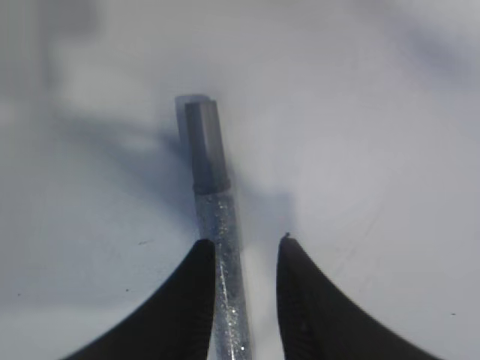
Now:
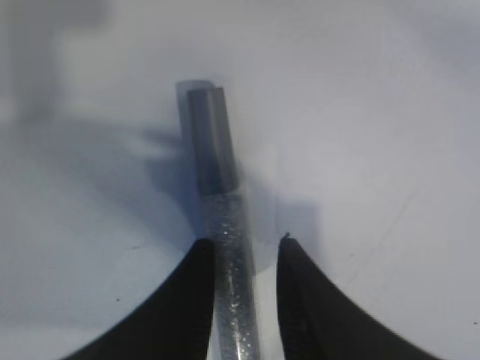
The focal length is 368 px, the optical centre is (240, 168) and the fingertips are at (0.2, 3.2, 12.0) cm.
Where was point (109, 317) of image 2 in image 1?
[120, 306]
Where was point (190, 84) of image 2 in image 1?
[188, 98]
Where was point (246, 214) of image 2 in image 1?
[235, 210]
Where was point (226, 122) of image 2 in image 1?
[219, 130]
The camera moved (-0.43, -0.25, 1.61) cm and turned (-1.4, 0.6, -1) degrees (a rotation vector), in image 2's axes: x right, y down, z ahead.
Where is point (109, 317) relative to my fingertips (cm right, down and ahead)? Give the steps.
In image 1: (120, 306)
Lens distortion: small
With the camera's turn undone = (120, 306) rotated by (1.4, -0.6, 1) degrees = (114, 294)
Shift in y = 294 − 317 = -23 px
Pixels from centre = 294 − 168 = 126 px
Depth = (focal length × move down − pixels from centre × move ahead) / shift = (368 × (-0.25) − 126 × 1.61) / (-23) = (-92 − 202.86) / (-23) = -294.86 / (-23) = 12.8 cm
Right of the camera = (x − centre x) × depth / focal length = (109 − 240) × 12.8 / 368 = -4.6 cm
Down from the camera = (y − centre y) × depth / focal length = (317 − 168) × 12.8 / 368 = 5.2 cm
From the fingertips = (right, down, depth) − fingertips = (-4.6, 5.2, 12.8) − (0.2, 3.2, 12.0) = (-4.8, 2.0, 0.8) cm
Would closing now pinch that exact spot? no
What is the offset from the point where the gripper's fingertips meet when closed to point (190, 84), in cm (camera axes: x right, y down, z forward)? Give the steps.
In image 1: (188, 98)
Lens distortion: small
With the camera's turn undone = (188, 98) rotated by (1.4, -0.6, 1) degrees = (185, 88)
Shift in x = 185 − 190 = -5 px, too small to triangulate
Depth ≈ 11.8 cm
Right of the camera = (x − centre x) × depth / focal length = (190 − 240) × 11.8 / 368 = -1.6 cm
Down from the camera = (y − centre y) × depth / focal length = (84 − 168) × 11.8 / 368 = -2.7 cm
From the fingertips = (right, down, depth) − fingertips = (-1.6, -2.7, 11.8) − (0.2, 3.2, 12.0) = (-1.8, -5.9, -0.2) cm
Would closing now pinch that exact spot? no
